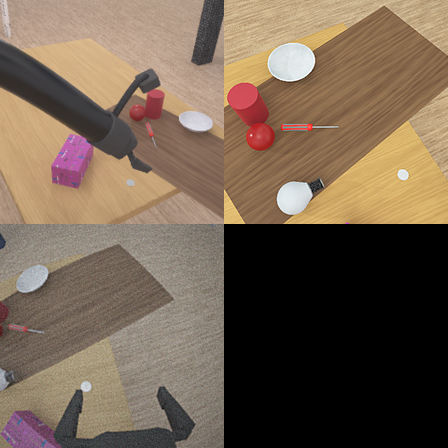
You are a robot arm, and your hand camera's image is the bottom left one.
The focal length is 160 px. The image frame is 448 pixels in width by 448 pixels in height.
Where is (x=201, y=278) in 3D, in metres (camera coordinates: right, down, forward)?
(0.892, -0.551, 1.308)

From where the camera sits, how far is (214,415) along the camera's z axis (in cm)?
86.2

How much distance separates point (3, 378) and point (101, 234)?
1883 millimetres

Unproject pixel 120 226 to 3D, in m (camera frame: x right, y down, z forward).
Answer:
(0.132, -1.422, 1.690)

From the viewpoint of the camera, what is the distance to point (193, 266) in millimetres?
1368

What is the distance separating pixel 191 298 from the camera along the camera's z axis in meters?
1.219

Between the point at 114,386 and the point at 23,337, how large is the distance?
26.2 centimetres

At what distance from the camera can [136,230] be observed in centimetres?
163.6

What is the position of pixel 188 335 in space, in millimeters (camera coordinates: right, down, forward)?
(578, 3, 1099)

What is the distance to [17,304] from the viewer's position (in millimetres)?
410

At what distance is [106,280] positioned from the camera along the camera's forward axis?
1.388 ft

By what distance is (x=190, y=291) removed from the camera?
1250mm

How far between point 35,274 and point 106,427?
1.589 ft

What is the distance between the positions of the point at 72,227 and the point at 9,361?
6.987ft

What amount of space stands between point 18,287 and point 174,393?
3.430 feet

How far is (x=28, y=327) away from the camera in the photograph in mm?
377

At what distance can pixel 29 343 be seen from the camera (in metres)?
0.360
